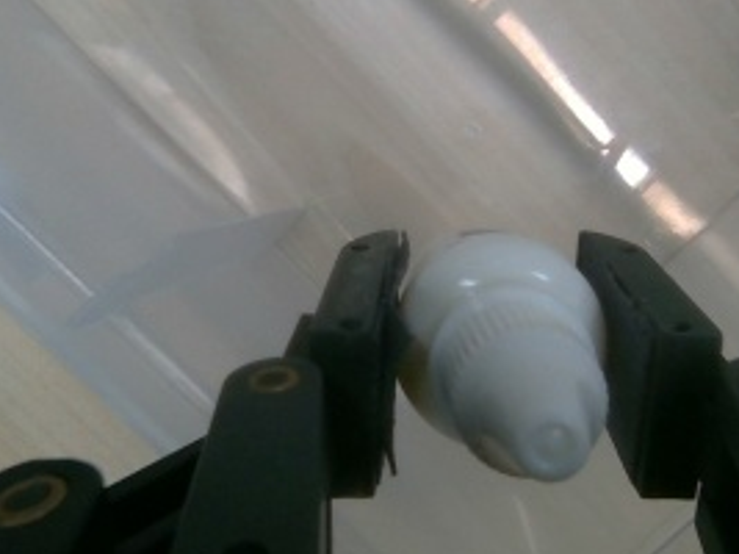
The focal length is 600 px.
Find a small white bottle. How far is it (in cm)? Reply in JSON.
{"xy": [502, 383], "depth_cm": 7.0}
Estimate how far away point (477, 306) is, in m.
0.08
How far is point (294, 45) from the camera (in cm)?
18.6
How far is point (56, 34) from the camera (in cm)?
18.8
